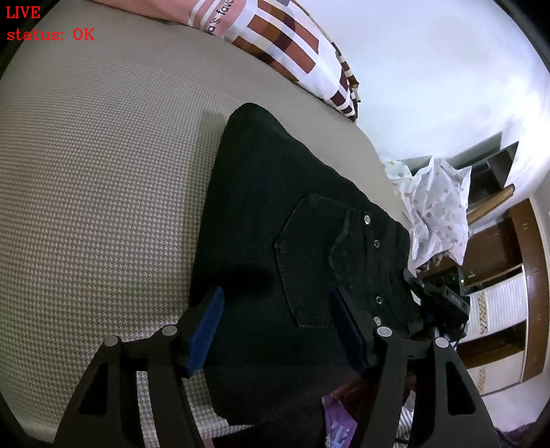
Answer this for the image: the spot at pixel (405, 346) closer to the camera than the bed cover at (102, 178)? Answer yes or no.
yes
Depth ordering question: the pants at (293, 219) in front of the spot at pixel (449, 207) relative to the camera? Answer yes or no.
yes
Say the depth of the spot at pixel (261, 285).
135 millimeters
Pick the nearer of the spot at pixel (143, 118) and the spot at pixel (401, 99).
the spot at pixel (143, 118)
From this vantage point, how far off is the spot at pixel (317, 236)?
173 millimeters
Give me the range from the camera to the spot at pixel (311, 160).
182 millimeters
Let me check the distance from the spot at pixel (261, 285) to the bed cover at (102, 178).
128 millimeters
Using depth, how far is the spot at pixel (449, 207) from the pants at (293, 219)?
1145 millimeters
